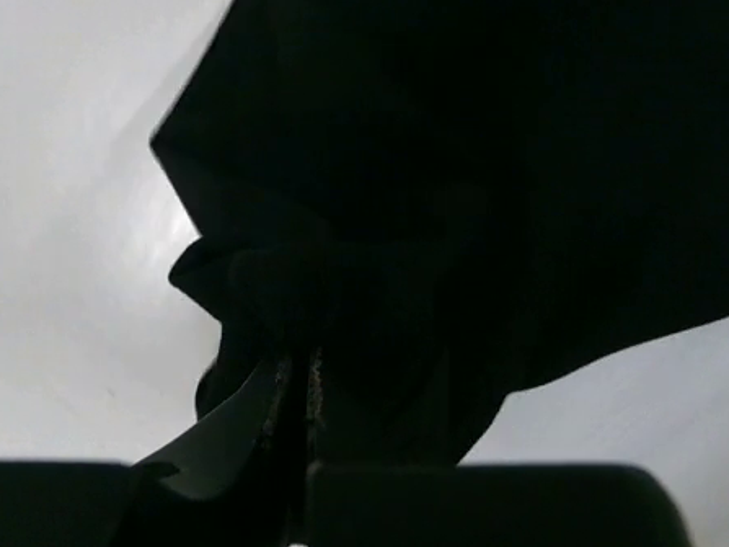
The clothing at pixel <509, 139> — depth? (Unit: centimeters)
23.6 centimeters.
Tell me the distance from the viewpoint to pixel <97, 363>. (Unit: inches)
10.4 inches.
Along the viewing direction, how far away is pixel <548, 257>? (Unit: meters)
0.248 meters.
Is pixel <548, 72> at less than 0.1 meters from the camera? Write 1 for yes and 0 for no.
0
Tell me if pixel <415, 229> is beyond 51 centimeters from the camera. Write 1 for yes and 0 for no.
0
